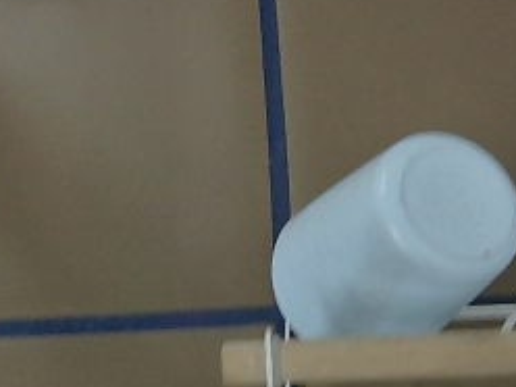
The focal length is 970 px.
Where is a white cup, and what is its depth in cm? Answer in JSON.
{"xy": [406, 240], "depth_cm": 32.8}
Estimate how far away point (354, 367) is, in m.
0.29
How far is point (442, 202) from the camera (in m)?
0.33
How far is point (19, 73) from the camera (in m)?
0.55
